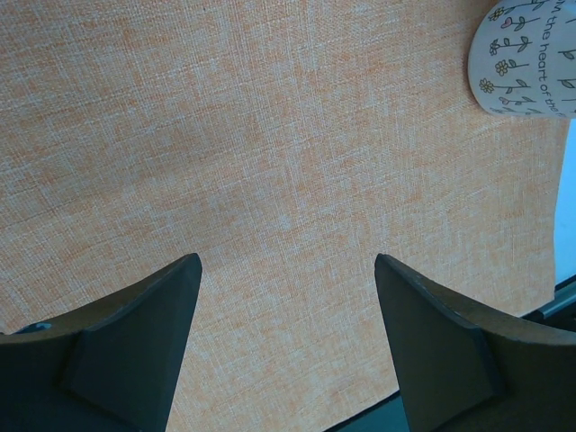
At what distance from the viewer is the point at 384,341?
0.318 meters

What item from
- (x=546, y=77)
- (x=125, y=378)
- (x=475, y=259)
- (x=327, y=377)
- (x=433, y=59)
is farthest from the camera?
(x=475, y=259)

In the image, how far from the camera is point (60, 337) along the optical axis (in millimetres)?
63

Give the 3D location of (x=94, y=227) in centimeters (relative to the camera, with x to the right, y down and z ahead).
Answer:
(-11.1, 0.3, 19.9)

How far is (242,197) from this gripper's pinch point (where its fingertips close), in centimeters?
9.2

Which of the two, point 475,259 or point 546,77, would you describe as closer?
point 546,77

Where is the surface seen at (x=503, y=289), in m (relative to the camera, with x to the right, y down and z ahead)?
(0.219, 0.070, 0.360)

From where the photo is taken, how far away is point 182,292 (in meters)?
0.127

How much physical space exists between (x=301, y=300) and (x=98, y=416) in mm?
205

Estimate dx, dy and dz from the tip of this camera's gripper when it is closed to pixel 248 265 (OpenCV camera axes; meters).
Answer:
(-0.027, 0.013, 0.097)

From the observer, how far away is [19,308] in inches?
7.53

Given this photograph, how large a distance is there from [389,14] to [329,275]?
186mm

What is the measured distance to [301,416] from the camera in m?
0.302

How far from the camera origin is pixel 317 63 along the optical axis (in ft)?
0.721

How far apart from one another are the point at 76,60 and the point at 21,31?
0.85 inches

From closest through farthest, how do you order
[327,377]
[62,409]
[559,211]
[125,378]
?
[62,409], [125,378], [327,377], [559,211]

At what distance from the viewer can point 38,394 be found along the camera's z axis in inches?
2.27

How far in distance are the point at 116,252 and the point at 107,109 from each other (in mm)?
82

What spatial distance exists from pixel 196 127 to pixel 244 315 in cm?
13.5

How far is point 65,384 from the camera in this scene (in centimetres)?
6.2

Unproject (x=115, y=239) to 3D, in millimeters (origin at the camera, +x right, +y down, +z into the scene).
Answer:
(-103, 11, 207)

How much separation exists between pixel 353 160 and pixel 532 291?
27.5cm

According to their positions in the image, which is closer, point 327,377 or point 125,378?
point 125,378

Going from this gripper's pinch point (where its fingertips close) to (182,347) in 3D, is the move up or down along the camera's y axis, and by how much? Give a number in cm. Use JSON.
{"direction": "down", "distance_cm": 2.9}

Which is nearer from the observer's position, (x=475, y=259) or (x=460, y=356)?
(x=460, y=356)

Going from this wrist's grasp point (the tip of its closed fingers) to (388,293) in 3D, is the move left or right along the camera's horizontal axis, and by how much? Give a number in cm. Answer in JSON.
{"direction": "right", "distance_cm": 3.9}

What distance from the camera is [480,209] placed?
0.315 meters
